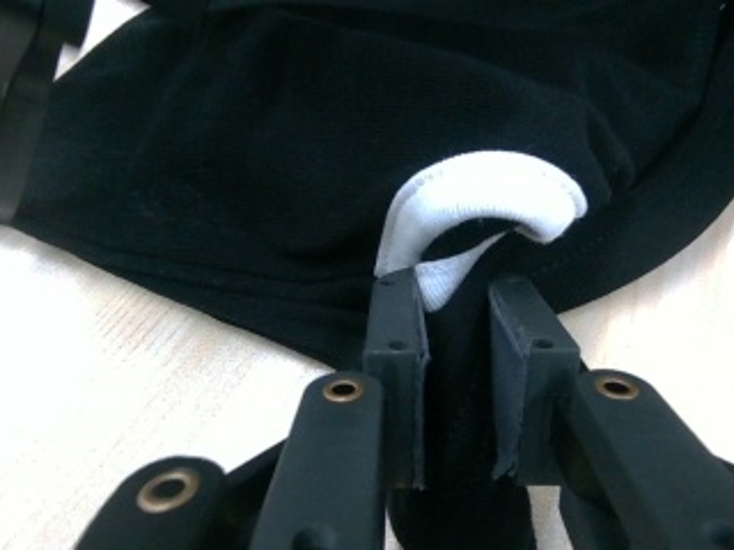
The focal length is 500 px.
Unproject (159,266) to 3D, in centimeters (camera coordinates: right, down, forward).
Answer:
(-5.9, -0.2, 14.8)

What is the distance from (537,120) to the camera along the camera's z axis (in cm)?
14.9

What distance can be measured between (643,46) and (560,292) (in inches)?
4.34

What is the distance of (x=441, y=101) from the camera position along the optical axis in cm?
15.2

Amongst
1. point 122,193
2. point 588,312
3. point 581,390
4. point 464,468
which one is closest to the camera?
point 581,390

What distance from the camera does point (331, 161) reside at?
0.518 feet

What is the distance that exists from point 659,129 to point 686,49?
38 mm

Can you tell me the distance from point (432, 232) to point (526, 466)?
2.32 inches

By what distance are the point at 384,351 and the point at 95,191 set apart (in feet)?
0.435

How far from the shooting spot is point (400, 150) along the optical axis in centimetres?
15.4

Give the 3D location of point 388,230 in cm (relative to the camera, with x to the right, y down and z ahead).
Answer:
(0.6, -1.2, 13.3)

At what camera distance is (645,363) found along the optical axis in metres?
0.134

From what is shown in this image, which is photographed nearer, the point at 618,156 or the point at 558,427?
the point at 558,427

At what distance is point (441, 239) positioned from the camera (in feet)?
0.414

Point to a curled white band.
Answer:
(485, 193)

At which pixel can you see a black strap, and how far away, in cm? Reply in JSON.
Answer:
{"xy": [466, 411], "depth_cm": 9.4}

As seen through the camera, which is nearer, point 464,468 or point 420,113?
point 464,468

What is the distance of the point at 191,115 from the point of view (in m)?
0.178

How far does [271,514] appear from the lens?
0.052 metres

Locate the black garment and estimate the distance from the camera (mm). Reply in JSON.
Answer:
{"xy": [269, 150], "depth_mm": 166}
